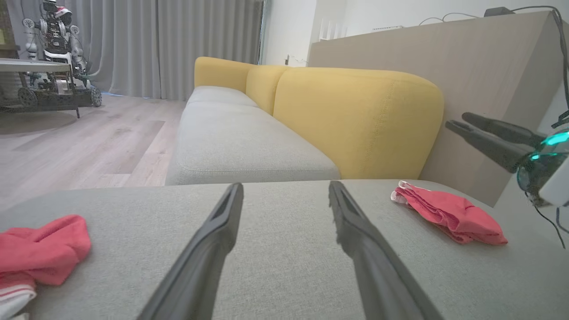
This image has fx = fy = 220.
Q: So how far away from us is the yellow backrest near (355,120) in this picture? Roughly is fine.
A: 29 in
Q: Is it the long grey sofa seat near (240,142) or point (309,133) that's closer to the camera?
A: the long grey sofa seat near (240,142)
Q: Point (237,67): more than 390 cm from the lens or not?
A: no
